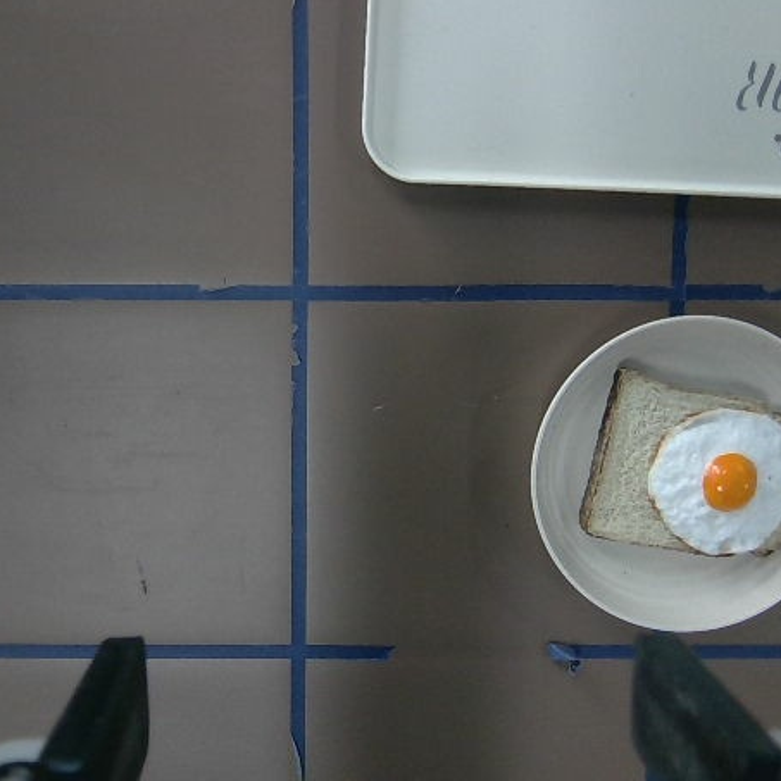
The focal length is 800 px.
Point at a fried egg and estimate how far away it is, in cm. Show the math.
Position in the image: (726, 466)
Endpoints: (724, 409), (724, 554)
Apparent size = 554 - 409 = 145 px
Real size ≈ 9.2 cm
Depth = focal length * real size / apparent size = 800 * 9.2 / 145 = 50.8 cm
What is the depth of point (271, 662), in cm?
53.6
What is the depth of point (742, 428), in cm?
49.5
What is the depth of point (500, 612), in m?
0.532
